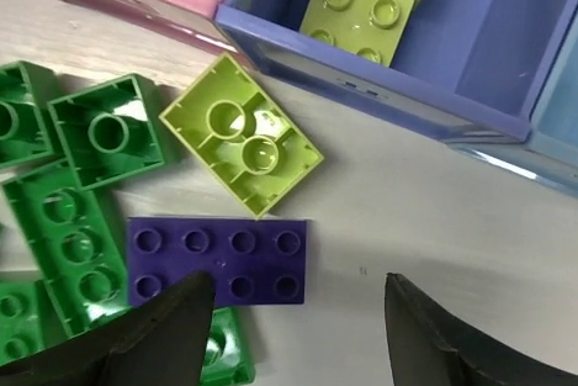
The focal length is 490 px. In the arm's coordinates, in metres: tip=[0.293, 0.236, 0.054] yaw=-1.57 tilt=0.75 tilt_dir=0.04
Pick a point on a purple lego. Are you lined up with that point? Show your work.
Purple lego: at (256, 258)
Where the gripper would land, going straight down: (303, 267)
Error right in the image ≈ -0.017 m
Error up in the image ≈ 0.004 m
Image right, in the arm's axes = (cos(yaw), sin(yaw)) = (cos(-1.57), sin(-1.57)) = (0.001, -1.000)
Image up, in the arm's axes = (-sin(yaw), cos(yaw)) = (1.000, 0.001)
Move = error right × image right + error up × image up = -0.017 × (0.001, -1.000) + 0.004 × (1.000, 0.001) = (0.004, 0.017) m
New position = tip + move = (0.293, 0.236) + (0.004, 0.017) = (0.297, 0.253) m
Length of the move = √(0.004² + 0.017²) = 0.017 m
Lined up (within 0.02 m)? 0.017 < 0.02, so yes
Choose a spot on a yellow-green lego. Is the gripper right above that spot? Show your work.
Yellow-green lego: at (358, 16)
Where the gripper would land, going straight down: (303, 267)
Error right in the image ≈ 0.018 m
Error up in the image ≈ 0.084 m
Image right, in the arm's axes = (cos(yaw), sin(yaw)) = (cos(-1.57), sin(-1.57)) = (0.001, -1.000)
Image up, in the arm's axes = (-sin(yaw), cos(yaw)) = (1.000, 0.001)
Move = error right × image right + error up × image up = 0.018 × (0.001, -1.000) + 0.084 × (1.000, 0.001) = (0.084, -0.018) m
New position = tip + move = (0.293, 0.236) + (0.084, -0.018) = (0.377, 0.218) m
Length of the move = √(0.084² + (-0.018)²) = 0.086 m
Lined up (within 0.02 m)? 0.086 ≥ 0.02, so no
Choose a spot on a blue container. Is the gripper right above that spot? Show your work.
Blue container: at (483, 36)
Where the gripper would land, going straight down: (303, 267)
Error right in the image ≈ 0.063 m
Error up in the image ≈ 0.082 m
Image right, in the arm's axes = (cos(yaw), sin(yaw)) = (cos(-1.57), sin(-1.57)) = (0.001, -1.000)
Image up, in the arm's axes = (-sin(yaw), cos(yaw)) = (1.000, 0.001)
Move = error right × image right + error up × image up = 0.063 × (0.001, -1.000) + 0.082 × (1.000, 0.001) = (0.082, -0.063) m
New position = tip + move = (0.293, 0.236) + (0.082, -0.063) = (0.375, 0.173) m
Length of the move = √(0.082² + (-0.063)²) = 0.103 m
Lined up (within 0.02 m)? 0.103 ≥ 0.02, so no
